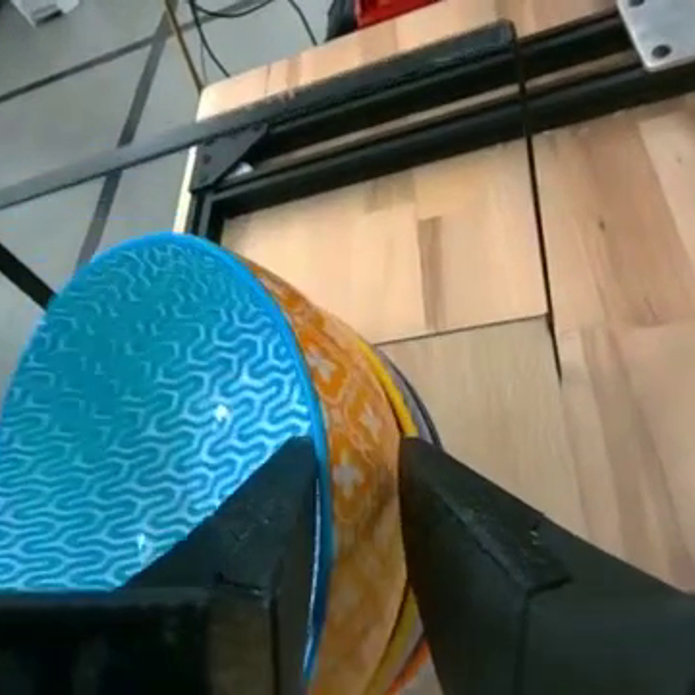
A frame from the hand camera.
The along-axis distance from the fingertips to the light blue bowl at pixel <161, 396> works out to 6.1 centimeters.
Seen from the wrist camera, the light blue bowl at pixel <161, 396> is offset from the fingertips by 4.9 centimeters left.
